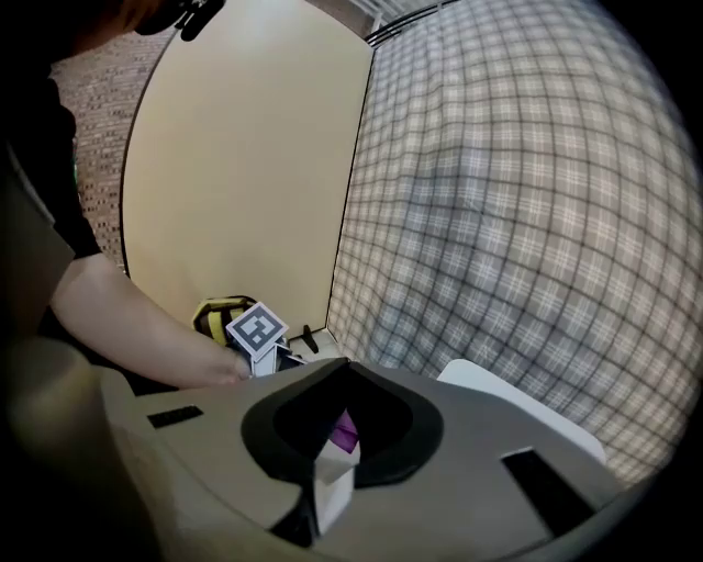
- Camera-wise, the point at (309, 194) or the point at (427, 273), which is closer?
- the point at (427, 273)
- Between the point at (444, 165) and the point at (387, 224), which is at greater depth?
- the point at (387, 224)
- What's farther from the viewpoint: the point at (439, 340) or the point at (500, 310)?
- the point at (439, 340)
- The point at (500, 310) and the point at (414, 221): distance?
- 0.319 metres
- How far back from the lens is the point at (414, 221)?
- 0.451 metres
